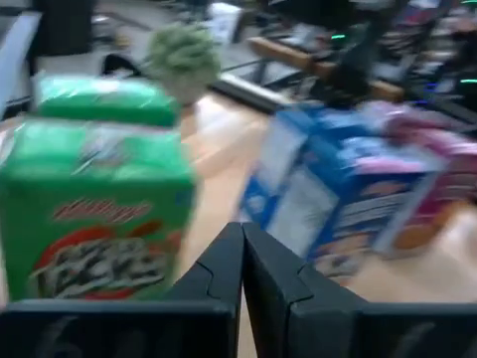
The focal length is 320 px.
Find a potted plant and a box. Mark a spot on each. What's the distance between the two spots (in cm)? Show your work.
Potted plant: pixel (183, 60), depth ≈ 56.4 cm
Box: pixel (91, 185), depth ≈ 11.7 cm
Offset across the image ≈ 21.5 cm
Depth offset = 56.4 − 11.7 = 44.7 cm
Total distance = √(offset across the image² + depth offset²) = √(21.5² + 44.7²) = 49.6 cm
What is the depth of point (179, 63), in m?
0.56
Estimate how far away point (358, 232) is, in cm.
21.1
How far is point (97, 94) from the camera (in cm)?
17.0
